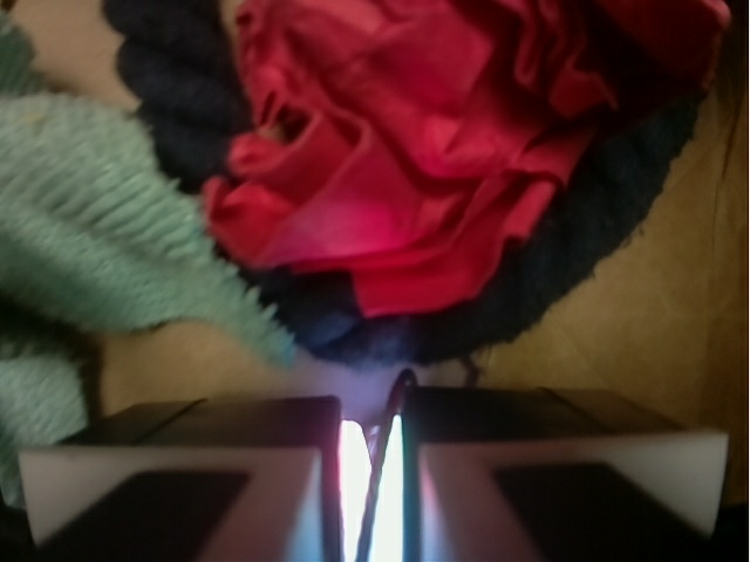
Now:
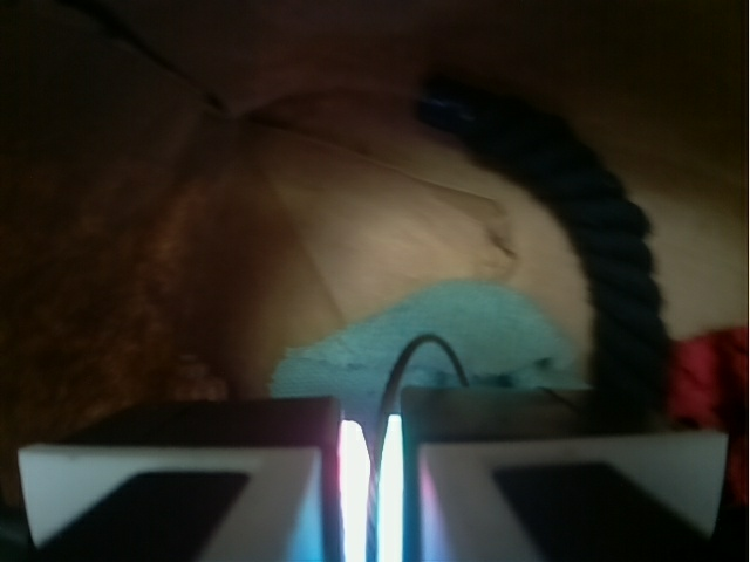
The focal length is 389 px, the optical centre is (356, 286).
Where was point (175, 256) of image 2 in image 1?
out of view
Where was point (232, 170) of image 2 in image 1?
out of view
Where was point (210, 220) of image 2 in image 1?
out of view
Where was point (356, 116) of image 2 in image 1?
out of view
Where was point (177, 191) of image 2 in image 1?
out of view
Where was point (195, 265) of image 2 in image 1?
out of view
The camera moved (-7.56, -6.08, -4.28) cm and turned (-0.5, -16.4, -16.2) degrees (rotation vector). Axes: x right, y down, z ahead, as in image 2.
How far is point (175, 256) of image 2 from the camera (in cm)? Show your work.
Match in image 1: out of view, so can't triangulate
Depth by eye ≈ 12.4 cm
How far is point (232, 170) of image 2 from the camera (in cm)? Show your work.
Match in image 1: out of view, so can't triangulate
Depth by eye ≈ 12.3 cm
